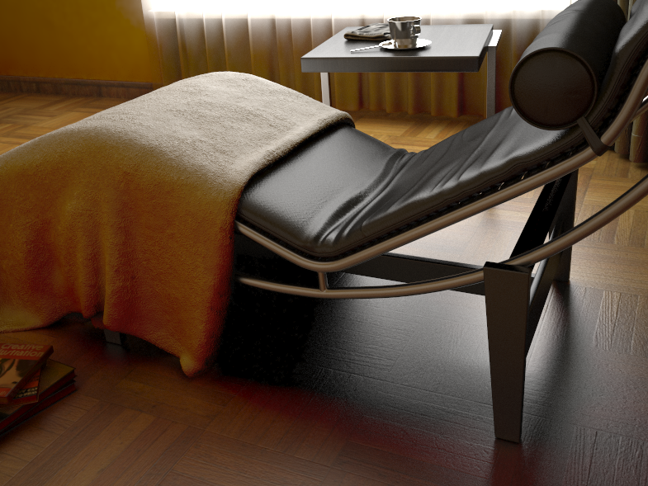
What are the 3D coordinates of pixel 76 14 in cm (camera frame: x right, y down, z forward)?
(-134, -123, 382)

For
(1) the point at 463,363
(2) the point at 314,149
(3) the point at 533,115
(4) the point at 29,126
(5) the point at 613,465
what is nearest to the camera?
(3) the point at 533,115

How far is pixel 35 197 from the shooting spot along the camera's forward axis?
163 cm

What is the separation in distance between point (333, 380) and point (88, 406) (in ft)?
1.63

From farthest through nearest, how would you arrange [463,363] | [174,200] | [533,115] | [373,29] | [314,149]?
[373,29] → [314,149] → [463,363] → [174,200] → [533,115]

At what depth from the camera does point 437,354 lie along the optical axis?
1.60 m

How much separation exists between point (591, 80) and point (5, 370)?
1.24 meters

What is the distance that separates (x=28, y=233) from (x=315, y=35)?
1.84 meters

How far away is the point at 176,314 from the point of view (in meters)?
1.57

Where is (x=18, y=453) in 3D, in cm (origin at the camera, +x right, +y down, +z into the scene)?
(-57, 39, 140)

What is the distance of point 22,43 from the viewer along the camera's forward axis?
4076mm

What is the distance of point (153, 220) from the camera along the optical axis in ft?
4.92

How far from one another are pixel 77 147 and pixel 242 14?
1999mm

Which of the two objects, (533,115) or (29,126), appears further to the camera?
(29,126)

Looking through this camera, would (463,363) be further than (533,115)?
Yes

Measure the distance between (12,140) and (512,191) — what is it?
9.12ft

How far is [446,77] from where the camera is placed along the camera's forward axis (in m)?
3.01

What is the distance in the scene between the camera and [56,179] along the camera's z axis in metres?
1.57

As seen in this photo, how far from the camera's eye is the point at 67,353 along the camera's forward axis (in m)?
1.69

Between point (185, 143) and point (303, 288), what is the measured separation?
39cm

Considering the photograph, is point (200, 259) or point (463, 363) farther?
point (463, 363)

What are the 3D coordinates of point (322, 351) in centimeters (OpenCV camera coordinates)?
(0, 24, 164)

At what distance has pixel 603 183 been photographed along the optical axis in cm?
239
